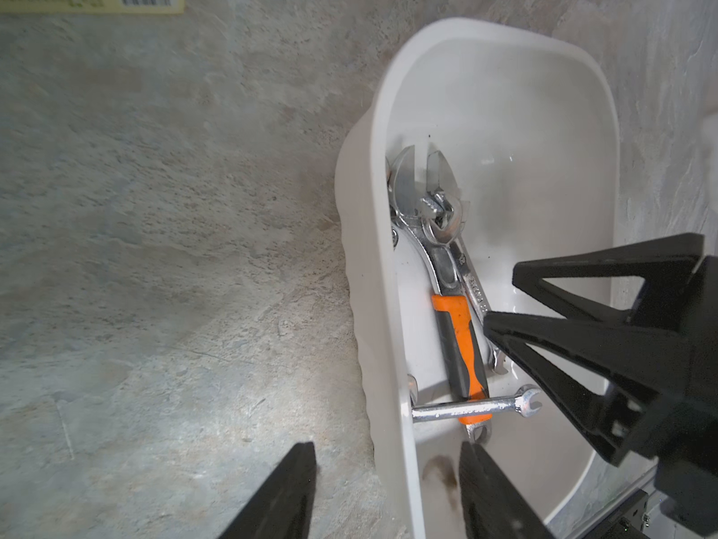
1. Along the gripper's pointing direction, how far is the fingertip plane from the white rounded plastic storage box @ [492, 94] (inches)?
4.8 inches
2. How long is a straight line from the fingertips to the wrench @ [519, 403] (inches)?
6.0 inches
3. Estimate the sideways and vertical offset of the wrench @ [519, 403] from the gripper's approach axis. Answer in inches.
3.5 inches right and 3.3 inches down
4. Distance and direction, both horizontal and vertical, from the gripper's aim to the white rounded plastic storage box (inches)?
2.1 inches right and 3.8 inches up
